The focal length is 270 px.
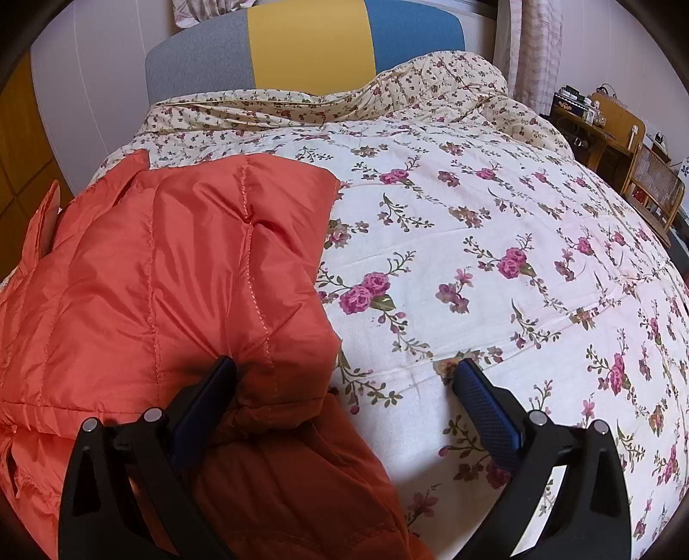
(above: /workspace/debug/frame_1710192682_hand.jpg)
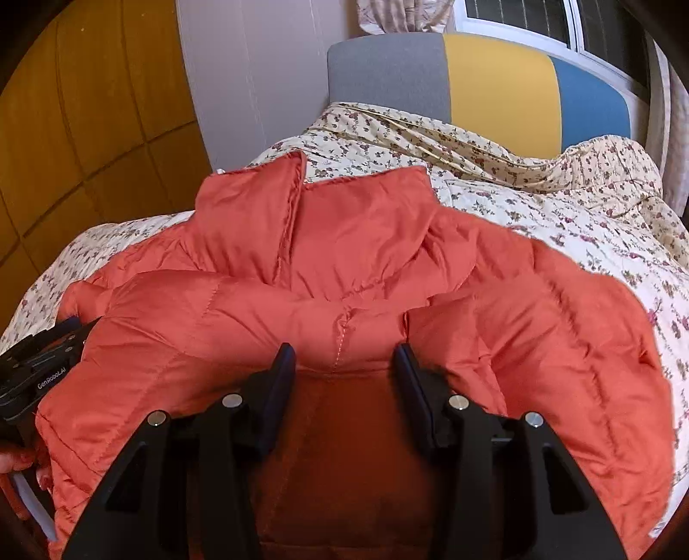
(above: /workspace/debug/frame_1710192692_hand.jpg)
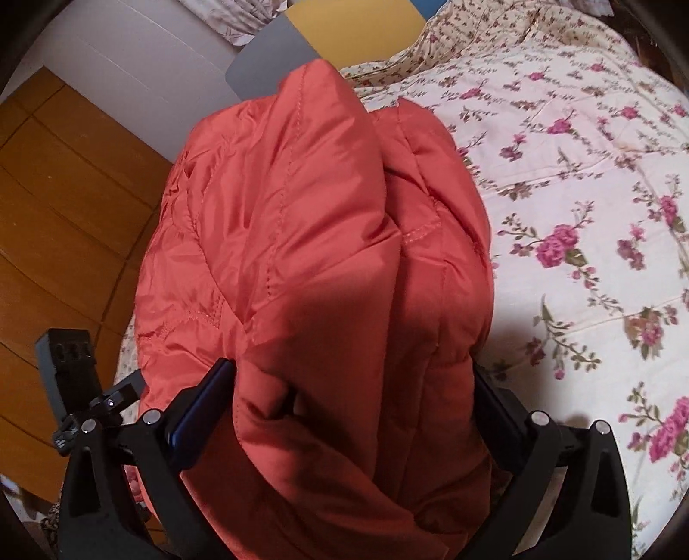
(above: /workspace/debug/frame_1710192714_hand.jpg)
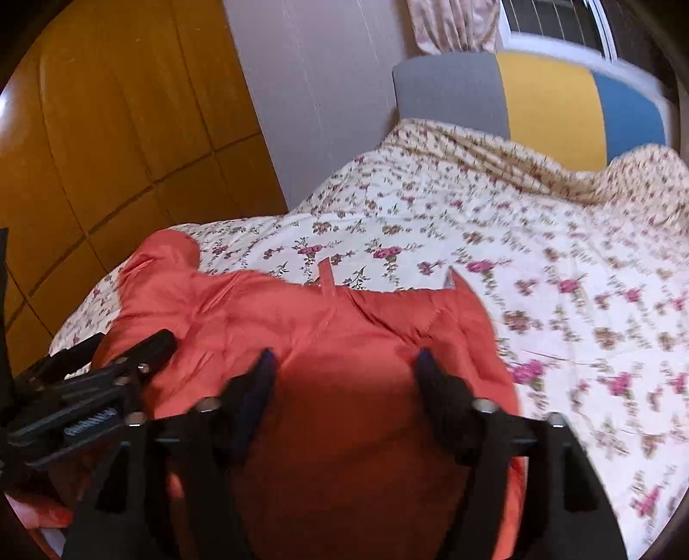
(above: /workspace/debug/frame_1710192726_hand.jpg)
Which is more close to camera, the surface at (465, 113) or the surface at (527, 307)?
The surface at (527, 307).
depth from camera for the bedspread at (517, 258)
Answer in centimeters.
24.5 cm.
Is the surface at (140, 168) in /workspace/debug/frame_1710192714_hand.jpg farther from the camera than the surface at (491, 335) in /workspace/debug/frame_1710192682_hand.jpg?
Yes.
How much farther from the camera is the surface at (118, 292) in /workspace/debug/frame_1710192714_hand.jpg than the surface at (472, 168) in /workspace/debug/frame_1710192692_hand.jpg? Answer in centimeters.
43.7 cm.
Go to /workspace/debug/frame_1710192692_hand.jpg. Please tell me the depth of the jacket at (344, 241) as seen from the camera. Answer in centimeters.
16.8 cm.
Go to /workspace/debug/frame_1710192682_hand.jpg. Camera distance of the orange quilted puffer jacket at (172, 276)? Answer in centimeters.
10.7 cm.
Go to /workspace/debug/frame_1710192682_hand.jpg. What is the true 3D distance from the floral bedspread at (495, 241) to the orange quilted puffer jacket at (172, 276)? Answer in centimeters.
19.7 cm.
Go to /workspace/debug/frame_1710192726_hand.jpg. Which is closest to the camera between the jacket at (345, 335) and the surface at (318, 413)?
The surface at (318, 413).
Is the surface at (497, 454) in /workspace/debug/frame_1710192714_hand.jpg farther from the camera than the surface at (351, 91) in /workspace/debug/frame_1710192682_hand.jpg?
No.
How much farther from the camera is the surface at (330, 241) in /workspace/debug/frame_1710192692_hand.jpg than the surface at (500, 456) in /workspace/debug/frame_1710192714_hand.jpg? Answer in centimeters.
9.7 cm.
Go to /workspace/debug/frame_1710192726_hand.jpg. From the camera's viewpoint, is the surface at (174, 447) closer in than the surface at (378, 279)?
Yes.
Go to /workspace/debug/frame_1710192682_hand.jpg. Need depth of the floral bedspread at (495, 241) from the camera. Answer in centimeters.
16.3 cm.
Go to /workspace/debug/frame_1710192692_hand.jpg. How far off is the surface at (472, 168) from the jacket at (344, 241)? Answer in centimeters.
66.7 cm.
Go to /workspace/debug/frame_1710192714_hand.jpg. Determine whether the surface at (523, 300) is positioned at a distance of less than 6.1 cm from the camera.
No.
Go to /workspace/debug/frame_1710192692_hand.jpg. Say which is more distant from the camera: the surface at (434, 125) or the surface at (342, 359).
The surface at (434, 125).
